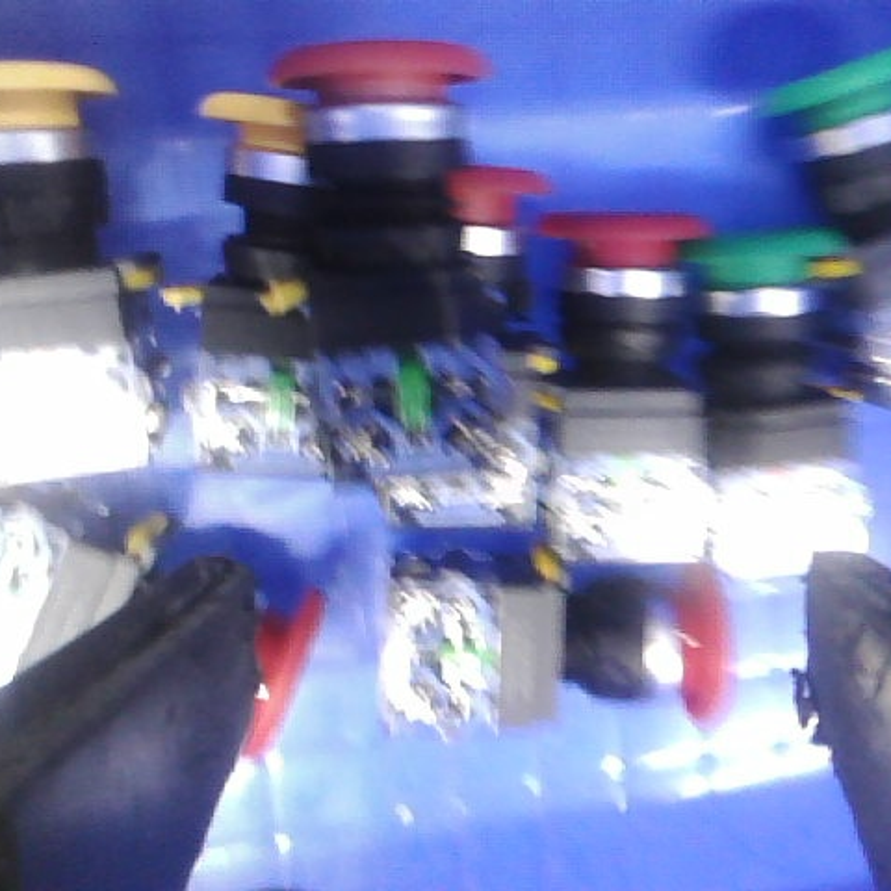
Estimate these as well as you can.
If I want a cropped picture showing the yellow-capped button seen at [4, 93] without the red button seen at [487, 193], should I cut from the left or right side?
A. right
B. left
A
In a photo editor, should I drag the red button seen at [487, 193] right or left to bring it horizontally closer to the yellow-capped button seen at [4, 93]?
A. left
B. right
A
